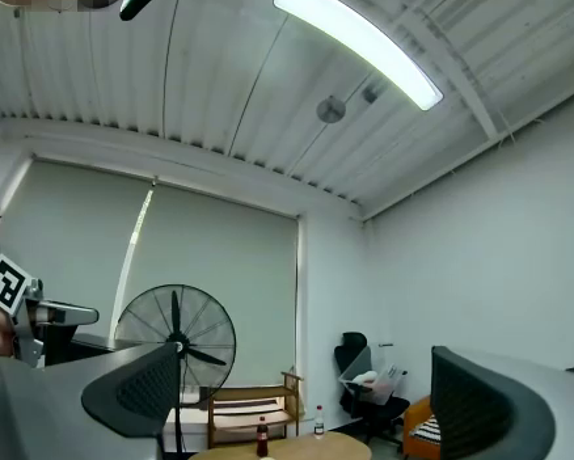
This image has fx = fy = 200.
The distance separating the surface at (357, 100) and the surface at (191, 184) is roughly 1.77 m.
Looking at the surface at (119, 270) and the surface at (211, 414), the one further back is the surface at (119, 270).
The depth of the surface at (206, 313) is 1.17 m.
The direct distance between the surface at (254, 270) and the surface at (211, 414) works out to 1.34 m.
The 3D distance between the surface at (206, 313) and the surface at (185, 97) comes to 1.75 m.
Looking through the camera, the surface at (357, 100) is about 1.47 m away.
